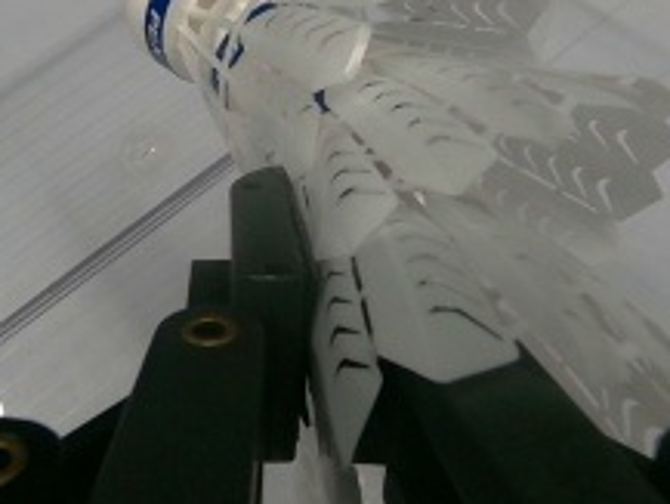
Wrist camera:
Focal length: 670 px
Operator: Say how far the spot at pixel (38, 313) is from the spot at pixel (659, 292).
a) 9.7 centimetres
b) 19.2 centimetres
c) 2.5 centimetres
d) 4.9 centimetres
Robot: b
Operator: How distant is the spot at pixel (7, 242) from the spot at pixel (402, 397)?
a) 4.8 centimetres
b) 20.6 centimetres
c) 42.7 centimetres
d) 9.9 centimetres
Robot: b
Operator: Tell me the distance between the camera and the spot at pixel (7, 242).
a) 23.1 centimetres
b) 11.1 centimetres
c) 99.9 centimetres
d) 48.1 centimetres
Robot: a
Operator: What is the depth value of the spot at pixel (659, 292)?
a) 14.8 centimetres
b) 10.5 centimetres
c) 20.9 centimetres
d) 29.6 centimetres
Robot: c
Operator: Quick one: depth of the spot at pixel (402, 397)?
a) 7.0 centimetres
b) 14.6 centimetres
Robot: a
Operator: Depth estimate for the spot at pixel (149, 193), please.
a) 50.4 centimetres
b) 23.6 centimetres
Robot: b
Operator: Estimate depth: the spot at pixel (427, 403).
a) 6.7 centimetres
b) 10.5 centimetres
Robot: a
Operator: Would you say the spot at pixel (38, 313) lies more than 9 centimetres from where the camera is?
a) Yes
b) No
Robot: a
